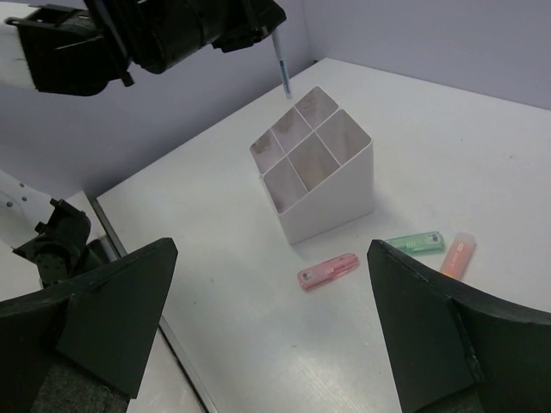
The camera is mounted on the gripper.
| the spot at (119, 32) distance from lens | 10.9 in |
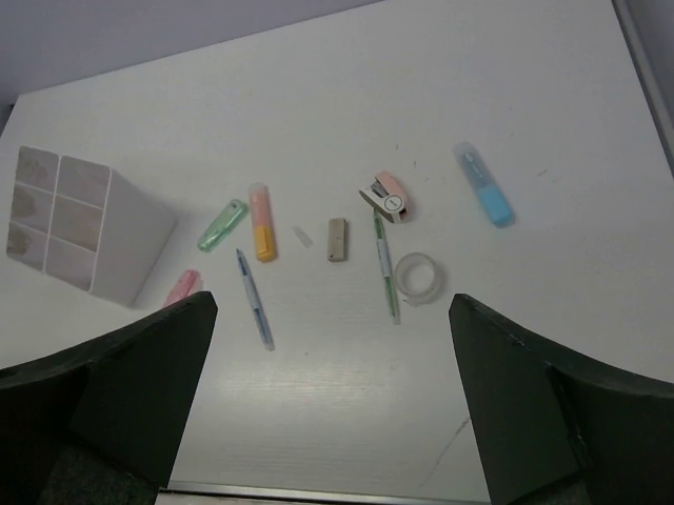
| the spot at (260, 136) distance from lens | 24.3 in |
